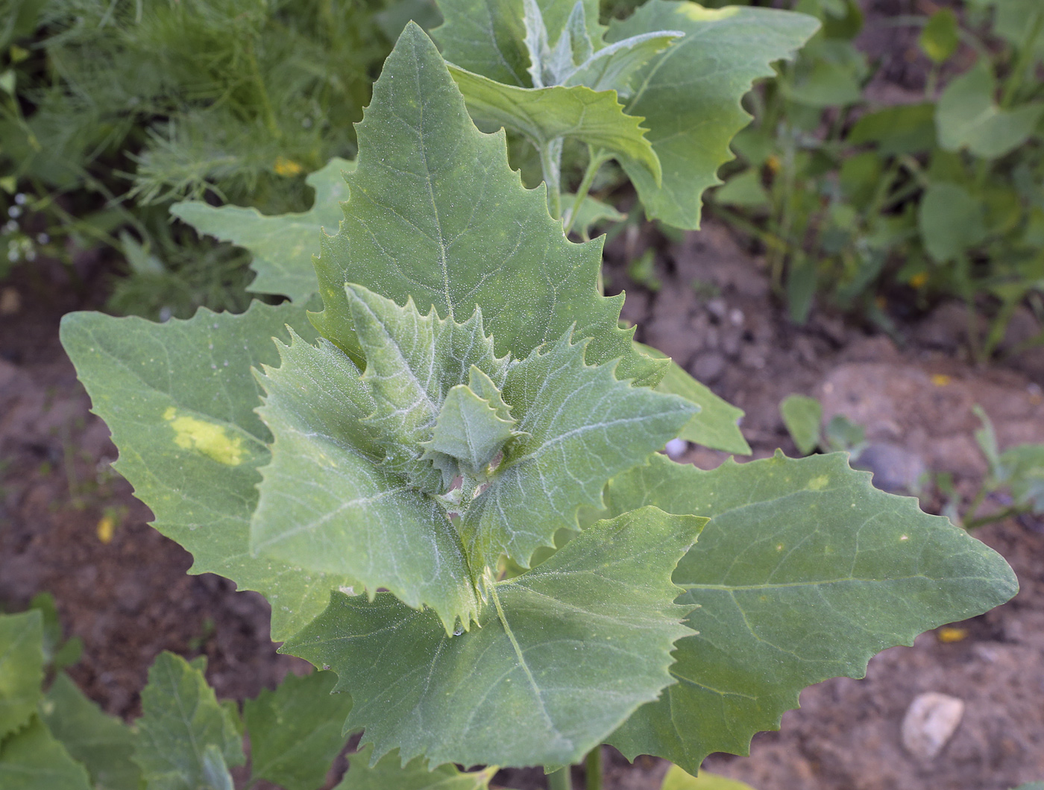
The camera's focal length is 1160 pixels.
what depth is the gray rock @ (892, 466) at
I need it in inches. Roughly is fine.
About 15 inches

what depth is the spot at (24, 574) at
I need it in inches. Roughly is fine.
About 16 inches

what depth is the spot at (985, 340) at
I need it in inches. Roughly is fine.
About 18 inches

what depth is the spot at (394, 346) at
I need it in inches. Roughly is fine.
About 7 inches

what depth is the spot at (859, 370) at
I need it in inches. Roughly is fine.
About 18 inches

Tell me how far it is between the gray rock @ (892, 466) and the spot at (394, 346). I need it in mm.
About 255 millimetres

